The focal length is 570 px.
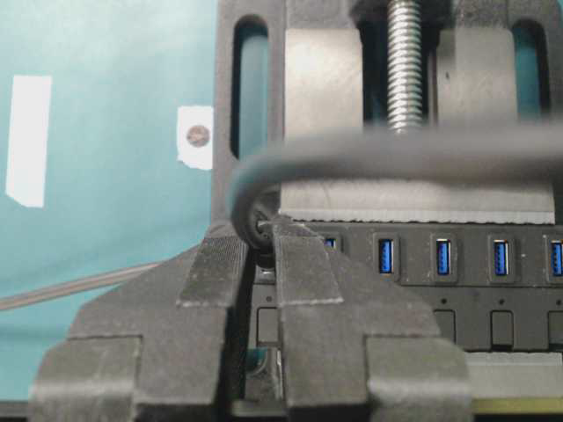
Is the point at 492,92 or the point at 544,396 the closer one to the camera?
the point at 544,396

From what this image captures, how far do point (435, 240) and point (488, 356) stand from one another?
1.73 inches

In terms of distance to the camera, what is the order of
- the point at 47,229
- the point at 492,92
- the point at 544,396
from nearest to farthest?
the point at 544,396
the point at 492,92
the point at 47,229

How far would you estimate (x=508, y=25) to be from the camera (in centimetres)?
24.5

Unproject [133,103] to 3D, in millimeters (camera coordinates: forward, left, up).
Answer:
(267, 68, 54)

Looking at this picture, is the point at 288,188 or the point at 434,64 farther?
the point at 434,64

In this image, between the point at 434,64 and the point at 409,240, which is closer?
the point at 409,240

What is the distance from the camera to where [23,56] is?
27.0 cm

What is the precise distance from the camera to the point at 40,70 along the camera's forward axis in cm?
26.9

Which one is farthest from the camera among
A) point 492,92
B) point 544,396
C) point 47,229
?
point 47,229

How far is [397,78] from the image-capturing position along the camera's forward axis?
0.226 meters

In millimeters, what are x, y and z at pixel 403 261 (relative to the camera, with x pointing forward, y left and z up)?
(203, -44, -15)

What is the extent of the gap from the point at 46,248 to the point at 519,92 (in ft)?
0.756

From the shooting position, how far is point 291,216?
0.206 meters

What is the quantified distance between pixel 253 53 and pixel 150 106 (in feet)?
0.179

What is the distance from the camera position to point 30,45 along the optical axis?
27.1cm

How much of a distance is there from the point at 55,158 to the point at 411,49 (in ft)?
0.540

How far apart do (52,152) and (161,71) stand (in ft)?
0.207

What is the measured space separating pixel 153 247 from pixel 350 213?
0.323ft

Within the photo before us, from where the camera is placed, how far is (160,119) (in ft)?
0.873

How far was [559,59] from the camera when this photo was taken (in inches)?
10.31

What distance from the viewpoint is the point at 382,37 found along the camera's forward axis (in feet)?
0.825

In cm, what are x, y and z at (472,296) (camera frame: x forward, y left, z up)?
(20.1, -6.9, -2.8)
